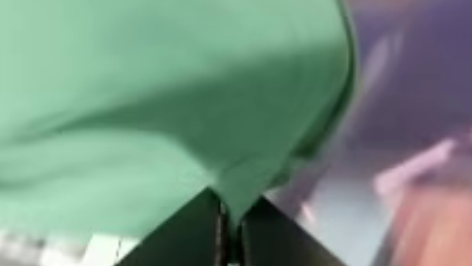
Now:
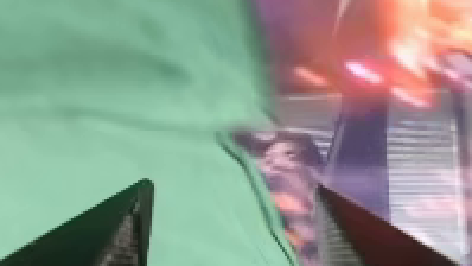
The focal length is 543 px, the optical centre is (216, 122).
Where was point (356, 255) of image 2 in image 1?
on the gripper
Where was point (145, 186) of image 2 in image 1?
on the gripper
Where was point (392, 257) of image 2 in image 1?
on the gripper
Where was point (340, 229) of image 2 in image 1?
on the gripper
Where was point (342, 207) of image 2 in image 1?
on the gripper
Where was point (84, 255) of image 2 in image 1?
on the gripper
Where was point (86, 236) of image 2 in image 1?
on the gripper
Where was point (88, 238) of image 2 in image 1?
on the gripper
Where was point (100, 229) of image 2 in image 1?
on the gripper
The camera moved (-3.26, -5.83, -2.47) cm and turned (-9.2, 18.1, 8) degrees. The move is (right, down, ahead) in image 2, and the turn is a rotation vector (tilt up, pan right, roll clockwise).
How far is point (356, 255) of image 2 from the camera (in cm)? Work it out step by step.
Same point in image 1: it moves with the camera, so can't triangulate
Depth ≈ 12.4 cm
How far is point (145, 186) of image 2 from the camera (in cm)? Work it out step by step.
Same point in image 1: it moves with the camera, so can't triangulate
Depth ≈ 15.9 cm
